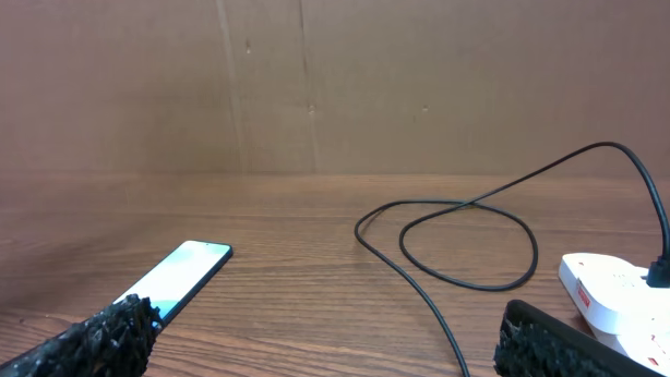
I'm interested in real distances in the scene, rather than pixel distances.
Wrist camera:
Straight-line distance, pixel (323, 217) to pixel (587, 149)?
Around 428 mm
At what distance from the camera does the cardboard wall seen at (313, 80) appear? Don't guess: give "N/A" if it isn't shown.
Around 596 mm
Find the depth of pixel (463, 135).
Around 588 mm
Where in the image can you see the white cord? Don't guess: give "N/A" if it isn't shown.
N/A
